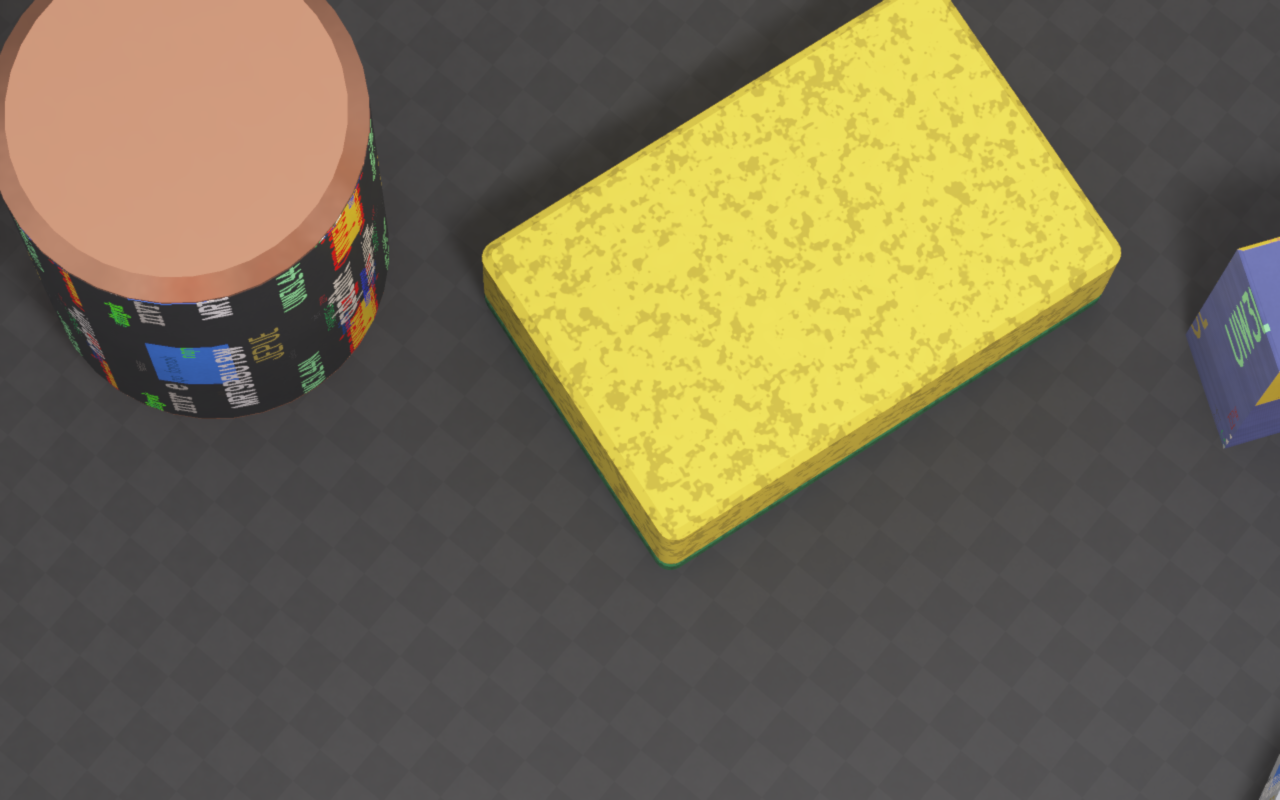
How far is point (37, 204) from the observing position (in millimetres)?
819

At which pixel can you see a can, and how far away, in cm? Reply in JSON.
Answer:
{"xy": [197, 193], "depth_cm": 82.0}

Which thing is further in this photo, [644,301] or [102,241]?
[644,301]

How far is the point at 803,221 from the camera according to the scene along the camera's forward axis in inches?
35.33

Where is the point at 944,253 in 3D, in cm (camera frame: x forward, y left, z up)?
(89.7, -6.4, 3.1)

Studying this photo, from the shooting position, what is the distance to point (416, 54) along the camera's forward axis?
3.090 feet

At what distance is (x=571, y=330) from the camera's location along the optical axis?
891 mm

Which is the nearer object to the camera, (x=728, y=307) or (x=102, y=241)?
(x=102, y=241)

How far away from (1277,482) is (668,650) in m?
0.137

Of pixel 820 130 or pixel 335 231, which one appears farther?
pixel 820 130

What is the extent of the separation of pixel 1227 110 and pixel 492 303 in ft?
0.553

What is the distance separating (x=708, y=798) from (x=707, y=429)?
3.18 inches

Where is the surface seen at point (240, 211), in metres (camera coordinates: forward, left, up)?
(0.819, 0.076, 0.036)

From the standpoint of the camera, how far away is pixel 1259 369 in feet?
2.857

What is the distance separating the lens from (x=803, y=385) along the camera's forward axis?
890 mm

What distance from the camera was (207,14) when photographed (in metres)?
0.828

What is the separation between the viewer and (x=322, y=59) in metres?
0.826

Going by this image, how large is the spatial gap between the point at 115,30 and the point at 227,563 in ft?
0.457
